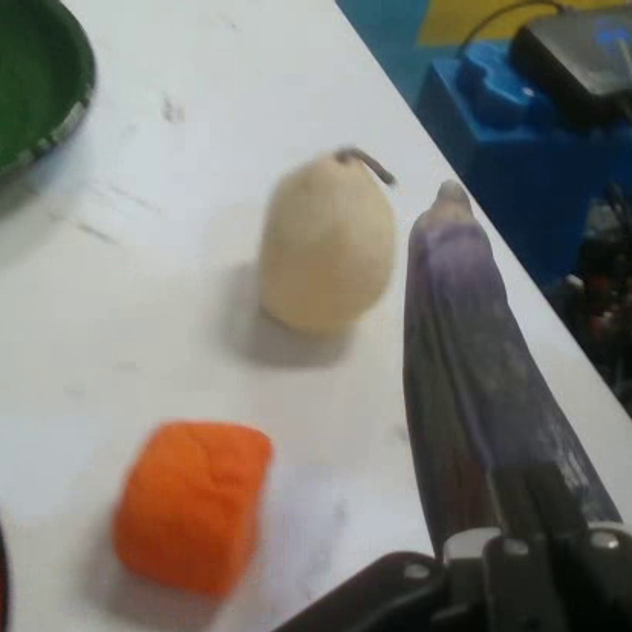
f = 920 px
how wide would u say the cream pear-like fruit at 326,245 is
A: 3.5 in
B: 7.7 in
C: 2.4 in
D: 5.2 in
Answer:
C
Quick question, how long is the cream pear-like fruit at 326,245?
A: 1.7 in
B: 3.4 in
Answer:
B
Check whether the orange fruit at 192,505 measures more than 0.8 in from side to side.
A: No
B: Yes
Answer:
B
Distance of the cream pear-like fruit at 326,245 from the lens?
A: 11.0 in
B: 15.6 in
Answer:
B
